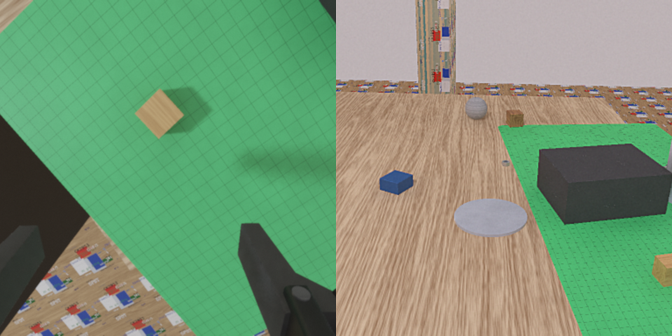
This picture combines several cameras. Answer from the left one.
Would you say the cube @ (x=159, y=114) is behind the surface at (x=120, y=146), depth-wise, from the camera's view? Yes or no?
No.
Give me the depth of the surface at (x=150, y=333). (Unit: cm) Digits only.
141.4
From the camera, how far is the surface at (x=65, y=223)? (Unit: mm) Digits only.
534
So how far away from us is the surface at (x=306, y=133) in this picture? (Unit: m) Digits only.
0.210
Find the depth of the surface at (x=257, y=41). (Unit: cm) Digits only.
19.4
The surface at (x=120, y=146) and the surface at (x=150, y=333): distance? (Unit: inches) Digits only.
60.2
